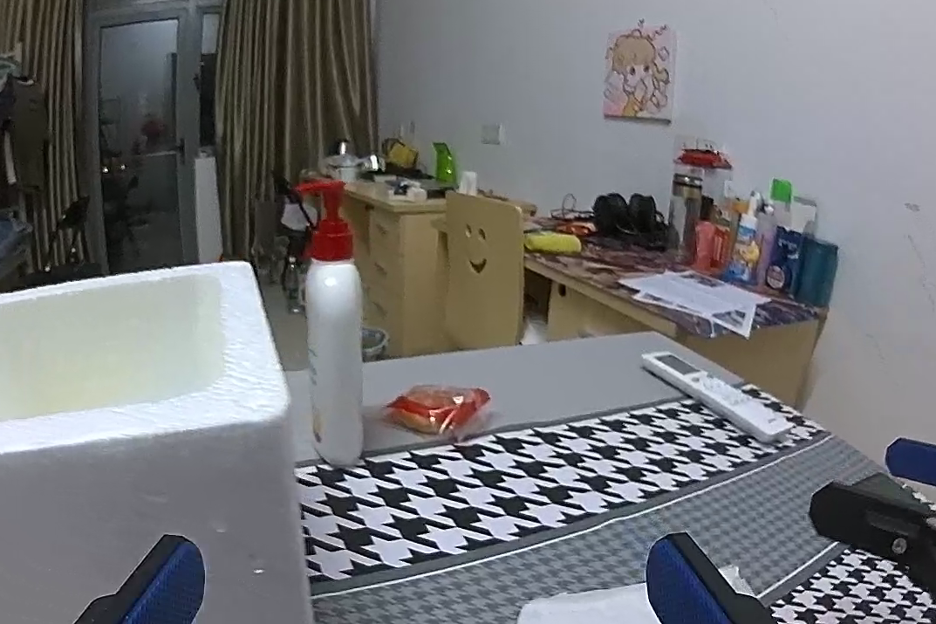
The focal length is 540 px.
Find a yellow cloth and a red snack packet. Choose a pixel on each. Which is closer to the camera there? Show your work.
Yellow cloth: pixel (543, 240), depth ≈ 112.8 cm
Red snack packet: pixel (436, 409), depth ≈ 43.3 cm
Depths: 43.3 < 112.8
Answer: red snack packet
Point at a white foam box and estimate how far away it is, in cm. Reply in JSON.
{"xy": [10, 473], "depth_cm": 11.1}
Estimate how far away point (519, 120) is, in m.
1.988
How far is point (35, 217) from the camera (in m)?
2.833
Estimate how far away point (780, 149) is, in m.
0.993
